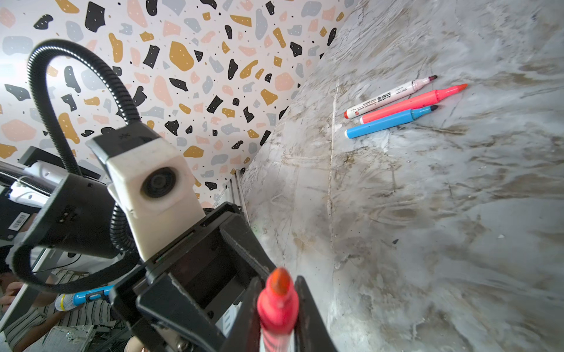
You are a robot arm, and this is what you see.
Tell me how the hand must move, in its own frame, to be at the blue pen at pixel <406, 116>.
16.6 centimetres right / 3.6 centimetres up / 19.0 centimetres forward
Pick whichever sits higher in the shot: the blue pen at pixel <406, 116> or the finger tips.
the blue pen at pixel <406, 116>
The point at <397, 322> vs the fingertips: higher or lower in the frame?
lower
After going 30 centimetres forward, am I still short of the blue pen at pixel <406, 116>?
no
